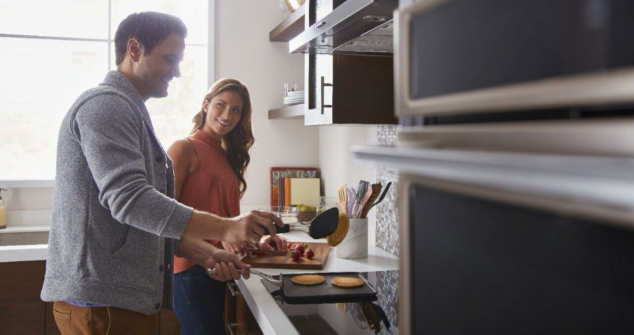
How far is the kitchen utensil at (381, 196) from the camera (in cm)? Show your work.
Opposite edges: (390, 181), (372, 207)
Physical size ≈ 11.9 cm
Size in the image = √((390 - 372)² + (207 - 181)²) = 32 px
Focal length ≈ 550 px
Depth = focal length × physical size / size in the image = 550 × 11.9 / 32 = 204.5 cm
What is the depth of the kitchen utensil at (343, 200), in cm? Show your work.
Opposite edges: (343, 184), (344, 213)
Physical size ≈ 12.3 cm
Size in the image = √((344 - 343)² + (213 - 184)²) = 29 px
Depth = focal length × physical size / size in the image = 550 × 12.3 / 29 = 233.3 cm
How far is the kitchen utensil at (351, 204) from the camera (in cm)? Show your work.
Opposite edges: (351, 187), (351, 218)
Physical size ≈ 12.2 cm
Size in the image = 218 - 187 = 31 px
Depth = focal length × physical size / size in the image = 550 × 12.2 / 31 = 216.5 cm
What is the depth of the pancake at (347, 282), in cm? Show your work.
Opposite edges: (330, 282), (364, 282)
Physical size ≈ 10.2 cm
Size in the image = 364 - 330 = 34 px
Depth = focal length × physical size / size in the image = 550 × 10.2 / 34 = 165.0 cm
